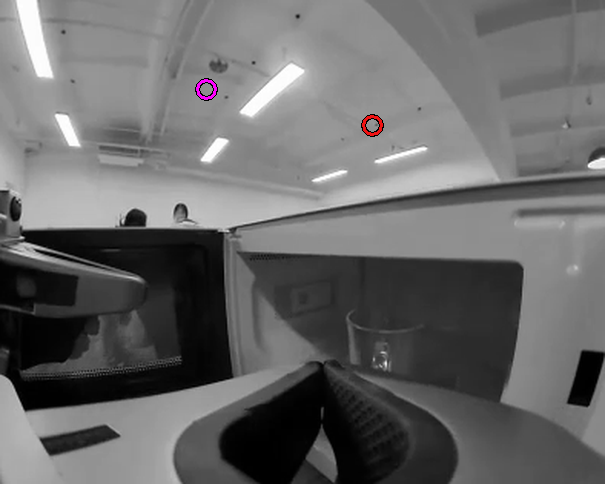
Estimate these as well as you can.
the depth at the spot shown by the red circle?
5.1 metres

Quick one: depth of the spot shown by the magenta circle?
3.6 metres

